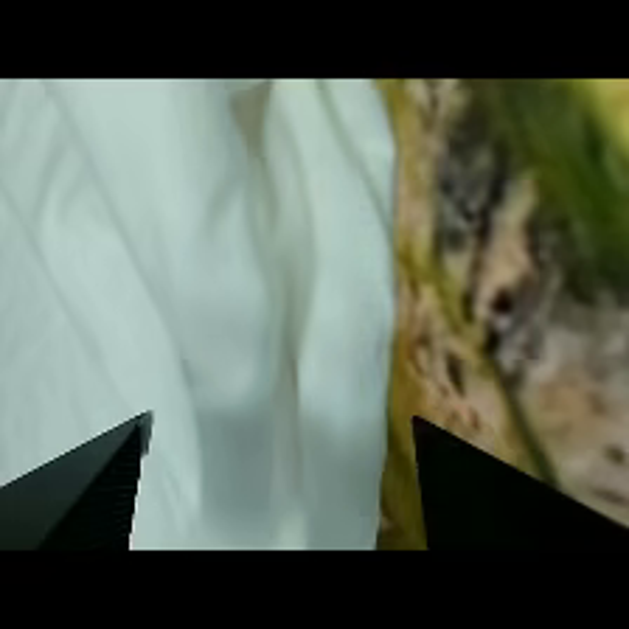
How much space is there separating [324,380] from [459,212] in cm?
7.8

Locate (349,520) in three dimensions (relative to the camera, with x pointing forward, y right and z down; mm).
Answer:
(244, 29, 65)

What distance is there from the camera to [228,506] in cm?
28.3

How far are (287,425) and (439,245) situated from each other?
9.4 cm

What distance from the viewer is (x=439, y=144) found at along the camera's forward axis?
191mm

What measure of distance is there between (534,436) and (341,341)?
71 millimetres

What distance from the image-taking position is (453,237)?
0.195 metres

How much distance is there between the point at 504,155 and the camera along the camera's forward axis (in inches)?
7.09

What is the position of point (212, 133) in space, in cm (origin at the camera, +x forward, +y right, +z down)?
(24.3, -2.3, -8.1)

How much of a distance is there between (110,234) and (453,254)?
15.9cm

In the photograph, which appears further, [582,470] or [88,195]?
[88,195]

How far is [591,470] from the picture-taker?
0.184 m

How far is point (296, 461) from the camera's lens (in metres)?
0.253

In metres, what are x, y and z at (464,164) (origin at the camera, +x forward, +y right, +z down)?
(0.188, 0.056, -0.054)

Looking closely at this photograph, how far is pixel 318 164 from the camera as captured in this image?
0.217 meters

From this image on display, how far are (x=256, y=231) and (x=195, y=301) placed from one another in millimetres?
44

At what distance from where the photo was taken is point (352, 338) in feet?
0.739

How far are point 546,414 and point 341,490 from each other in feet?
0.275

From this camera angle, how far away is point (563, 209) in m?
0.173
